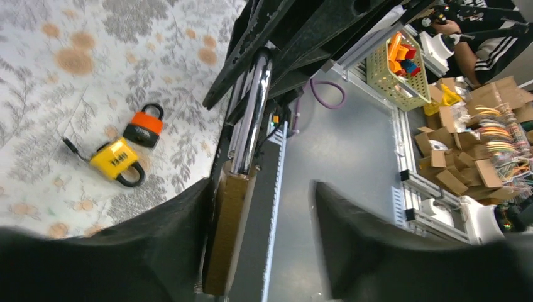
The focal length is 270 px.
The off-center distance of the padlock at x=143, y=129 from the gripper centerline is 17.2 cm left.
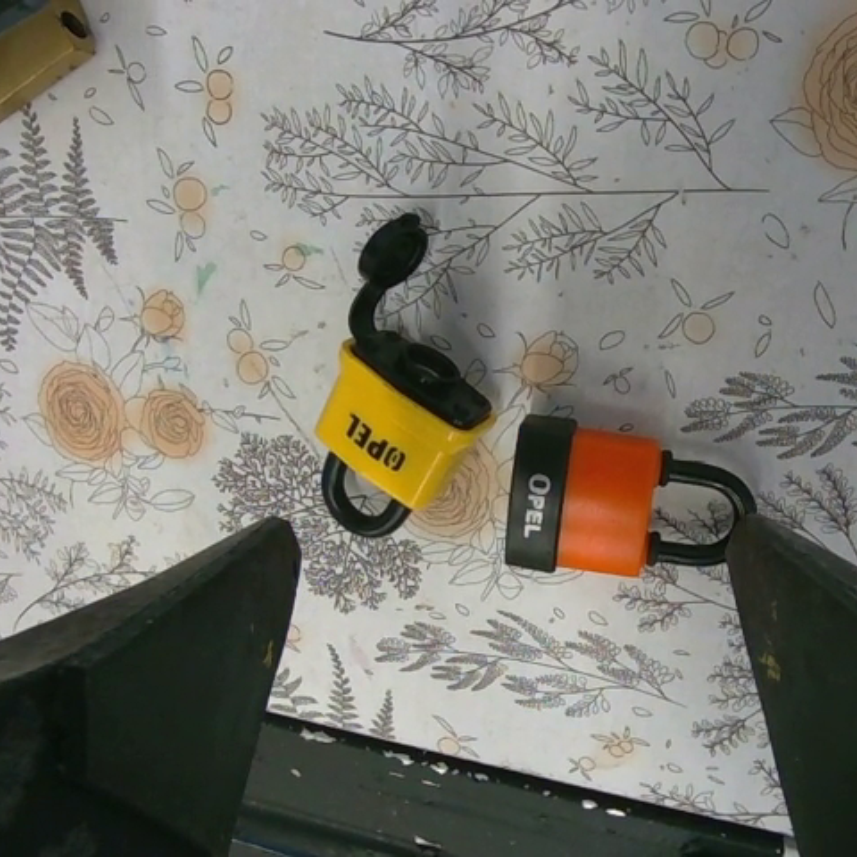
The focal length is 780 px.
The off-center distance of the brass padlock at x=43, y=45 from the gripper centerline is 14.9 cm left.
